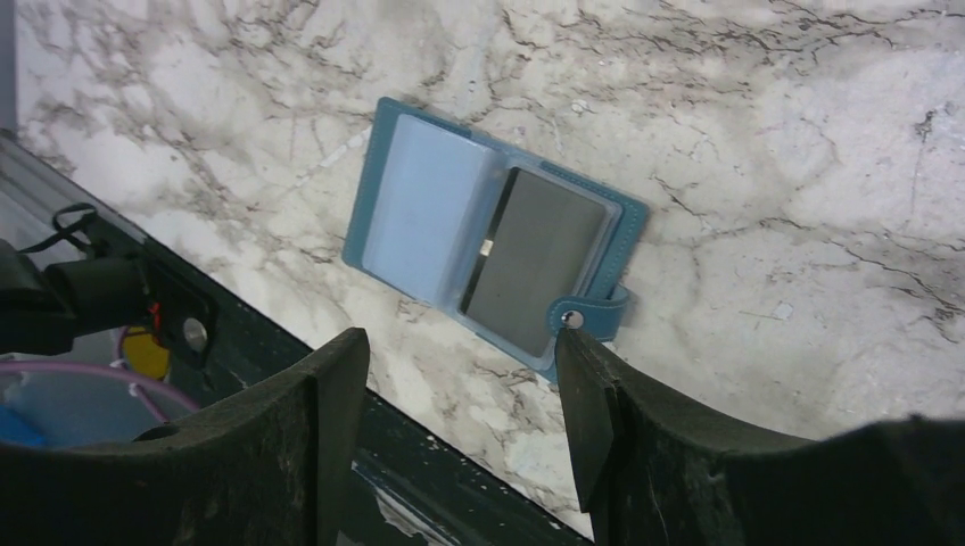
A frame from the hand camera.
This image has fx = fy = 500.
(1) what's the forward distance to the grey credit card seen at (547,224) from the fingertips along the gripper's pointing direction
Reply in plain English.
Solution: Around 0.093 m forward.
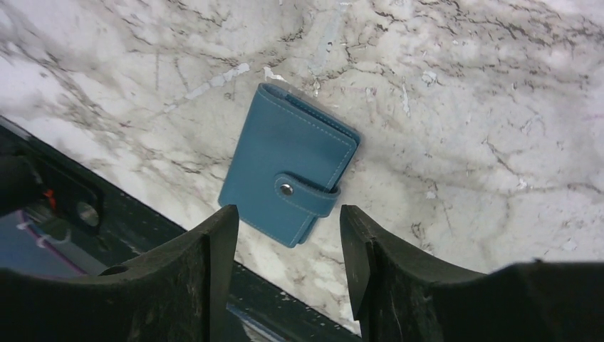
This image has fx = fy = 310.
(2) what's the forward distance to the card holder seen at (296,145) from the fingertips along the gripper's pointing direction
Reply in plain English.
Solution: Around 0.061 m forward.
